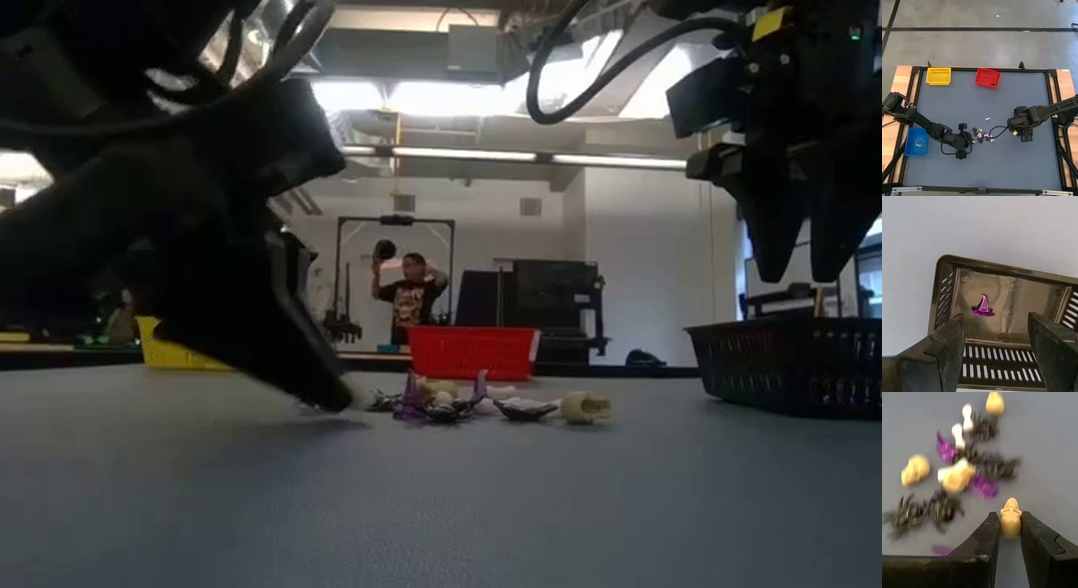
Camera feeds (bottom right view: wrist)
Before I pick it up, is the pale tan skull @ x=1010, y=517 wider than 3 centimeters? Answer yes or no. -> no
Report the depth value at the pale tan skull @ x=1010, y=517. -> around 9.7 centimeters
